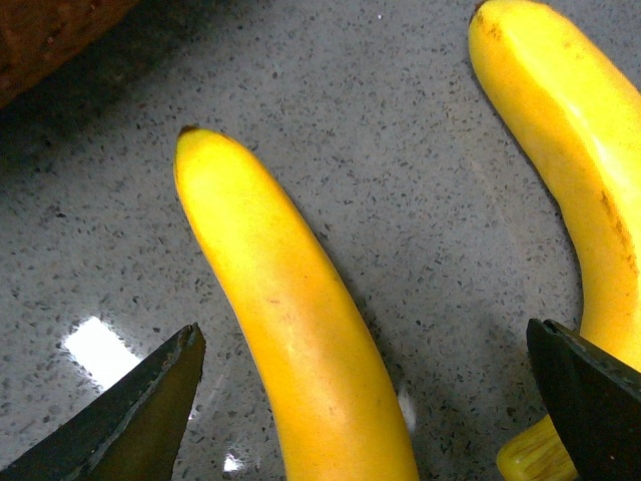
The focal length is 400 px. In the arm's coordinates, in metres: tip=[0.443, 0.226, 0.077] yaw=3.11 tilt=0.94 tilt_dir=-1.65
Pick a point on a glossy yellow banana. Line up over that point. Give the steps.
Glossy yellow banana: at (281, 302)
Spot straight below the gripper: (348, 339)
Offset right in the image ≈ -0.018 m
Offset up in the image ≈ 0.010 m
Image right, in the arm's axes = (cos(yaw), sin(yaw)) = (cos(3.11), sin(3.11)) = (-1.000, 0.032)
Image up, in the arm's axes = (-sin(yaw), cos(yaw)) = (-0.032, -1.000)
Move = offset right · image right + offset up · image up = -0.018 · (-1.000, 0.032) + 0.010 · (-0.032, -1.000) = (0.018, -0.011) m
New position = tip + move = (0.443, 0.226) + (0.018, -0.011) = (0.461, 0.215) m
Length of the move = √(0.018² + (-0.011)²) = 0.021 m
Lined up already (within 0.02 m)? 0.021 ≥ 0.02, so no
